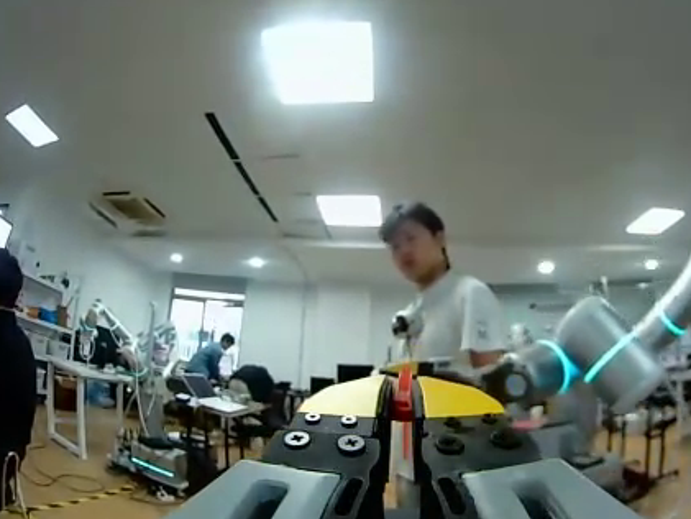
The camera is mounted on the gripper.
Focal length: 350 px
Compute the depth of point [338, 222] in camera coordinates.
[1] 2994 cm [2] 1479 cm [3] 361 cm [4] 731 cm
3

Tell me whether point [317, 258] is closer to the camera than point [161, 465].
[1] No [2] Yes
1

For point [527, 260] and point [407, 89], how much farther from the camera is the first?
[1] 229 cm [2] 481 cm
1

does point [315, 252] sit closer to the lens than point [412, 119] does
[1] Yes [2] No
2

Any idea how far point [412, 119] is from point [338, 222]?
[1] 345 cm [2] 165 cm [3] 38 cm [4] 79 cm
2

